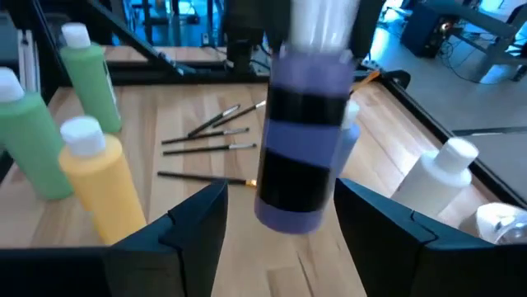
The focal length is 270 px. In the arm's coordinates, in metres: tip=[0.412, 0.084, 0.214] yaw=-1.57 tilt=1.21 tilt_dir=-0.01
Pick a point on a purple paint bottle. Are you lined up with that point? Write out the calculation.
Purple paint bottle: at (311, 73)
Where the gripper would land if lowered straight down: (288, 192)
Error right in the image: about 0.003 m
Error up in the image: about 0.015 m
Image right, in the arm's axes = (cos(yaw), sin(yaw)) = (cos(-1.57), sin(-1.57)) = (0.001, -1.000)
Image up, in the arm's axes = (-sin(yaw), cos(yaw)) = (1.000, 0.001)
Move = error right * image right + error up * image up = 0.003 * (0.001, -1.000) + 0.015 * (1.000, 0.001) = (0.015, -0.003) m
Target = tip + move = (0.412, 0.084) + (0.015, -0.003) = (0.427, 0.081) m
Distance to move = sqrt(0.015^2 + (-0.003)^2) = 0.015 m
Lined up (within 0.02 m)? 0.015 < 0.02, so yes
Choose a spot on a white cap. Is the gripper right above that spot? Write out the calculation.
White cap: at (81, 132)
Where the gripper would land if lowered straight down: (288, 192)
Error right in the image: about -0.152 m
Error up in the image: about 0.094 m
Image right, in the arm's axes = (cos(yaw), sin(yaw)) = (cos(-1.57), sin(-1.57)) = (0.001, -1.000)
Image up, in the arm's axes = (-sin(yaw), cos(yaw)) = (1.000, 0.001)
Move = error right * image right + error up * image up = -0.152 * (0.001, -1.000) + 0.094 * (1.000, 0.001) = (0.094, 0.152) m
Target = tip + move = (0.412, 0.084) + (0.094, 0.152) = (0.506, 0.236) m
Distance to move = sqrt(0.094^2 + 0.152^2) = 0.179 m
Lined up (within 0.02 m)? 0.179 >= 0.02, so no
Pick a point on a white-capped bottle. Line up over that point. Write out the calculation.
White-capped bottle: at (438, 177)
Where the gripper would land if lowered straight down: (288, 192)
Error right in the image: about 0.164 m
Error up in the image: about 0.107 m
Image right, in the arm's axes = (cos(yaw), sin(yaw)) = (cos(-1.57), sin(-1.57)) = (0.001, -1.000)
Image up, in the arm's axes = (-sin(yaw), cos(yaw)) = (1.000, 0.001)
Move = error right * image right + error up * image up = 0.164 * (0.001, -1.000) + 0.107 * (1.000, 0.001) = (0.107, -0.164) m
Target = tip + move = (0.412, 0.084) + (0.107, -0.164) = (0.519, -0.080) m
Distance to move = sqrt(0.107^2 + (-0.164)^2) = 0.196 m
Lined up before the move (within 0.02 m)? 0.196 >= 0.02, so no
